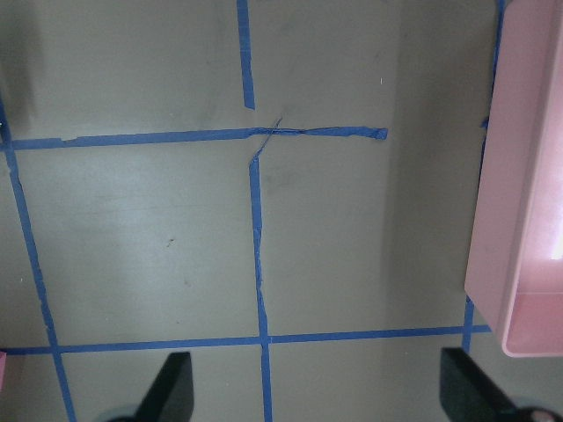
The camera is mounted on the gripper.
- the spot at pixel 183,167 depth estimate (centimeters): 41
- the spot at pixel 469,81 depth estimate (centimeters): 40
- the spot at pixel 237,281 depth estimate (centimeters): 45
